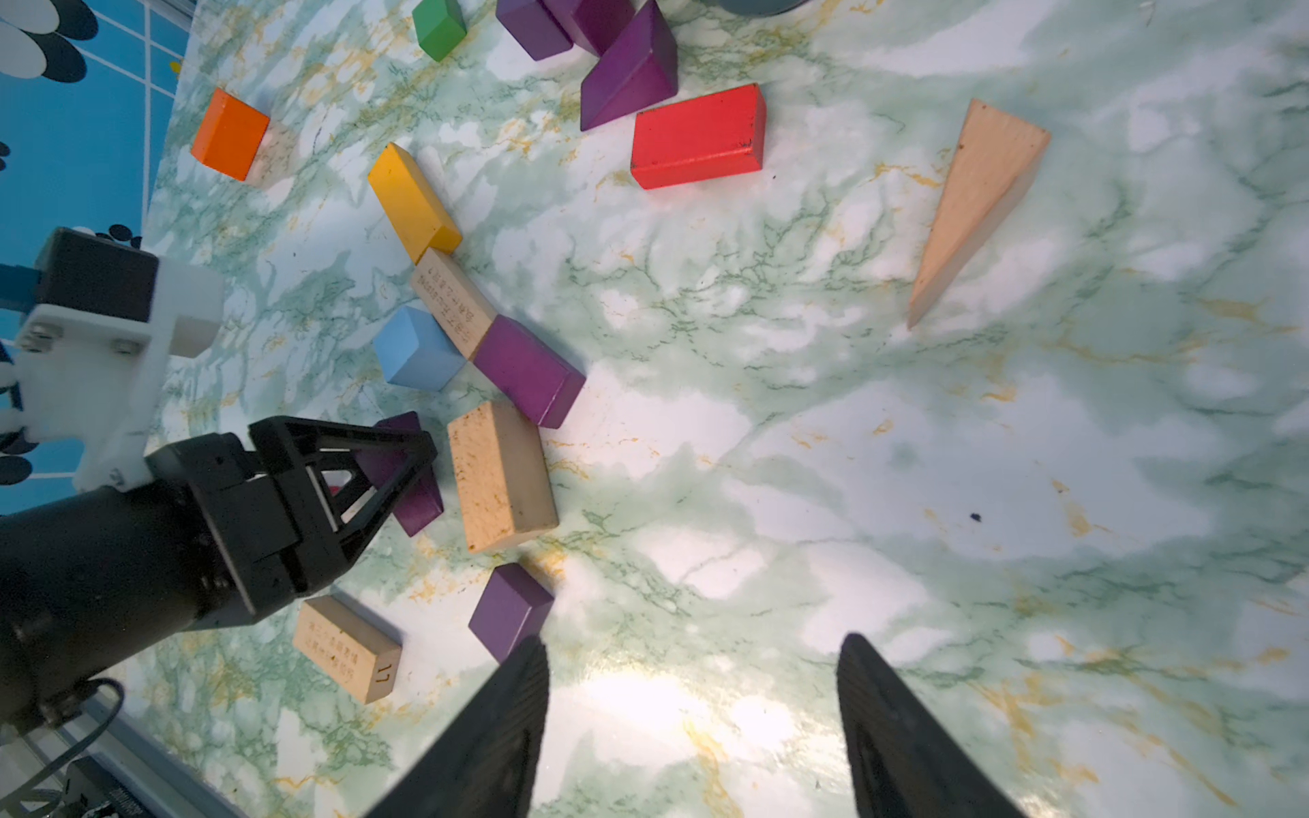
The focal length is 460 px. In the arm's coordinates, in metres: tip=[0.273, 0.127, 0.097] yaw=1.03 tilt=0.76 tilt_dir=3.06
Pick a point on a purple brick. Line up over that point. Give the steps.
Purple brick: at (529, 373)
Where the gripper would land: (770, 588)
Error right in the picture ≈ -0.111 m
Error up in the picture ≈ 0.086 m
Picture right, in the arm's axes = (cos(yaw), sin(yaw)) = (cos(1.03), sin(1.03)) = (0.515, 0.857)
Picture up, in the arm's axes = (-sin(yaw), cos(yaw)) = (-0.857, 0.515)
Move = error right * picture right + error up * picture up = -0.111 * (0.515, 0.857) + 0.086 * (-0.857, 0.515) = (-0.131, -0.051) m
Target = tip + move = (0.273, 0.127) + (-0.131, -0.051) = (0.142, 0.076) m
Length of the move = sqrt((-0.131)^2 + (-0.051)^2) = 0.141 m
Lined up before the move (within 0.02 m)? 0.141 >= 0.02, so no
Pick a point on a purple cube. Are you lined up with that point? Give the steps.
Purple cube: at (515, 603)
Where the gripper would land: (770, 588)
Error right in the picture ≈ -0.112 m
Error up in the picture ≈ -0.013 m
Picture right, in the arm's axes = (cos(yaw), sin(yaw)) = (cos(1.03), sin(1.03)) = (0.515, 0.857)
Picture up, in the arm's axes = (-sin(yaw), cos(yaw)) = (-0.857, 0.515)
Move = error right * picture right + error up * picture up = -0.112 * (0.515, 0.857) + (-0.013) * (-0.857, 0.515) = (-0.047, -0.103) m
Target = tip + move = (0.273, 0.127) + (-0.047, -0.103) = (0.226, 0.024) m
Length of the move = sqrt((-0.047)^2 + (-0.103)^2) = 0.113 m
Lined up (within 0.02 m)? 0.113 >= 0.02, so no
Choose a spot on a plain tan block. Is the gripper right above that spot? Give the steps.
Plain tan block: at (498, 455)
Where the gripper would land: (770, 588)
Error right in the picture ≈ -0.114 m
Error up in the picture ≈ 0.047 m
Picture right, in the arm's axes = (cos(yaw), sin(yaw)) = (cos(1.03), sin(1.03)) = (0.515, 0.857)
Picture up, in the arm's axes = (-sin(yaw), cos(yaw)) = (-0.857, 0.515)
Move = error right * picture right + error up * picture up = -0.114 * (0.515, 0.857) + 0.047 * (-0.857, 0.515) = (-0.099, -0.073) m
Target = tip + move = (0.273, 0.127) + (-0.099, -0.073) = (0.174, 0.054) m
Length of the move = sqrt((-0.099)^2 + (-0.073)^2) = 0.123 m
Lined up (within 0.02 m)? 0.123 >= 0.02, so no
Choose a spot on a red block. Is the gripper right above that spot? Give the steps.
Red block: at (697, 140)
Where the gripper would land: (770, 588)
Error right in the picture ≈ -0.023 m
Error up in the picture ≈ 0.175 m
Picture right, in the arm's axes = (cos(yaw), sin(yaw)) = (cos(1.03), sin(1.03)) = (0.515, 0.857)
Picture up, in the arm's axes = (-sin(yaw), cos(yaw)) = (-0.857, 0.515)
Move = error right * picture right + error up * picture up = -0.023 * (0.515, 0.857) + 0.175 * (-0.857, 0.515) = (-0.162, 0.070) m
Target = tip + move = (0.273, 0.127) + (-0.162, 0.070) = (0.111, 0.197) m
Length of the move = sqrt((-0.162)^2 + 0.070^2) = 0.176 m
Lined up (within 0.02 m)? 0.176 >= 0.02, so no
